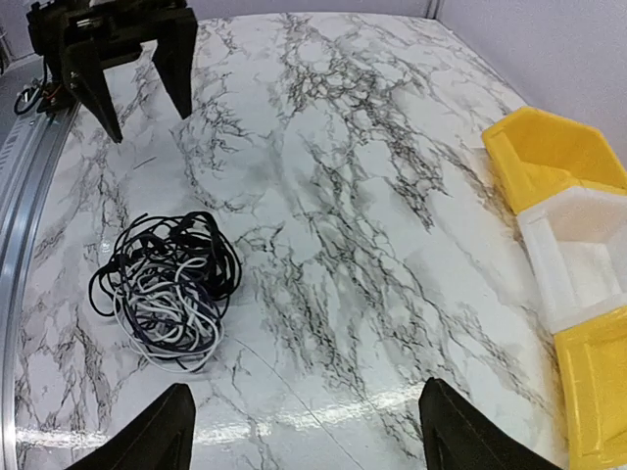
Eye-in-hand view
Which vertical edge of the frame is not the closest one to the white plastic bin located at (575, 230), left or right?
Answer:
left
If the arm reached for the image centre instead of the yellow bin located at (543, 152), which way would it need to shift to reach the yellow bin located at (543, 152), right or left?
Answer:
right
